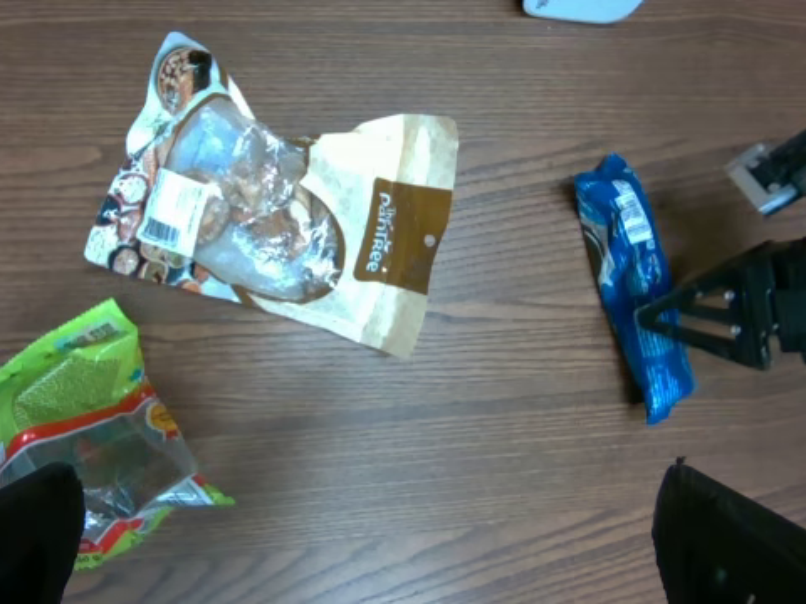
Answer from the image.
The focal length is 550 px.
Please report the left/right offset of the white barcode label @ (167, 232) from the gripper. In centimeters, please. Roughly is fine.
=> Left: 12cm
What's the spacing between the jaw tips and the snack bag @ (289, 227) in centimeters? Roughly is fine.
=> 28cm
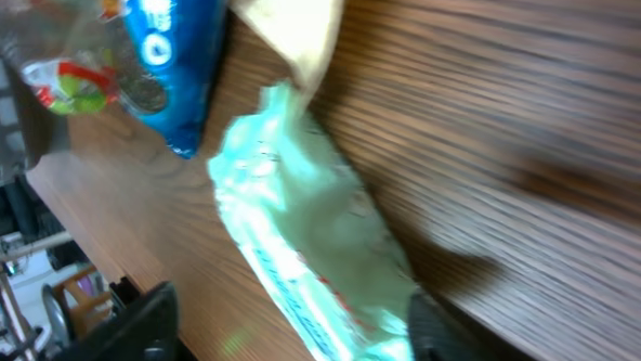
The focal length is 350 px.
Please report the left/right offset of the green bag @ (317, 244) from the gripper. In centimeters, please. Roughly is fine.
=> Right: 1cm
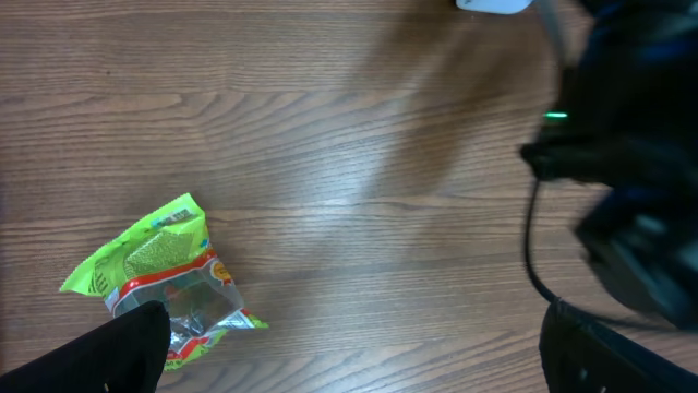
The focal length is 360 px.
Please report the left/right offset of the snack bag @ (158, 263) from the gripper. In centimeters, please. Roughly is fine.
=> Left: 17cm
